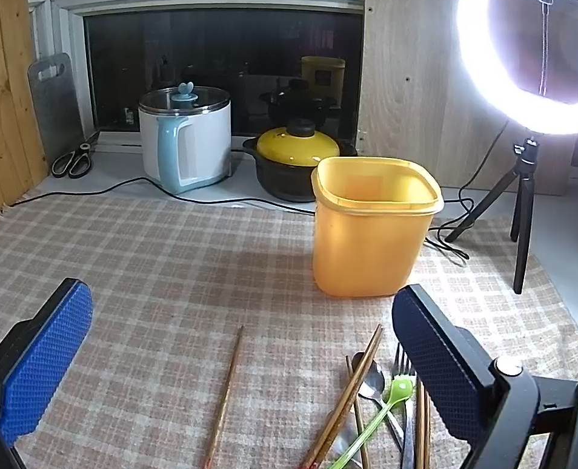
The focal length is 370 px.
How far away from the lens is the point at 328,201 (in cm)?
38.0

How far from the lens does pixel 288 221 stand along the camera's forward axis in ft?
1.93

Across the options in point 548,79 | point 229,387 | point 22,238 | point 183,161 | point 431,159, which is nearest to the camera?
point 229,387

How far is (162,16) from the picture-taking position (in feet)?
2.14

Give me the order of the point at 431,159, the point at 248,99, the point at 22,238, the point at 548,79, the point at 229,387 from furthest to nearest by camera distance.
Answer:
the point at 248,99 > the point at 431,159 > the point at 22,238 > the point at 548,79 > the point at 229,387

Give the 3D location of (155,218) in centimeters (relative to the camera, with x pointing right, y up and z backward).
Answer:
(-21.0, 2.3, -56.4)

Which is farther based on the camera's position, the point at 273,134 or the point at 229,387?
the point at 273,134

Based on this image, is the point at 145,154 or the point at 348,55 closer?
the point at 145,154

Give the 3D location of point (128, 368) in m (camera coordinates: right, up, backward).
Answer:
(-0.158, -0.143, -0.341)

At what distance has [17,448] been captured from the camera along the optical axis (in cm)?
23.4

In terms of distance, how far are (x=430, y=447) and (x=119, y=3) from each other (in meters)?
0.86

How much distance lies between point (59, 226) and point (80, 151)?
0.895 ft

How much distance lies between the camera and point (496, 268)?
1.681 feet

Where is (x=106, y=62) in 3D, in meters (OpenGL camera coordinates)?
(-0.410, 0.386, -0.710)

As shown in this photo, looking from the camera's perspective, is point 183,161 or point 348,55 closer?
point 183,161

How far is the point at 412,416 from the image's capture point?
32.3 centimetres

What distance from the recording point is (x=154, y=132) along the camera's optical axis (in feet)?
1.88

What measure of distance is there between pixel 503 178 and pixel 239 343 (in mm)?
419

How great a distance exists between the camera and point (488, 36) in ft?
1.28

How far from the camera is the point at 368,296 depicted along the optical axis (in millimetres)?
461

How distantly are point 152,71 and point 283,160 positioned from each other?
1.305ft

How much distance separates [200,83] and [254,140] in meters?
0.23

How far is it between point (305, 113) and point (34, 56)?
0.58 m
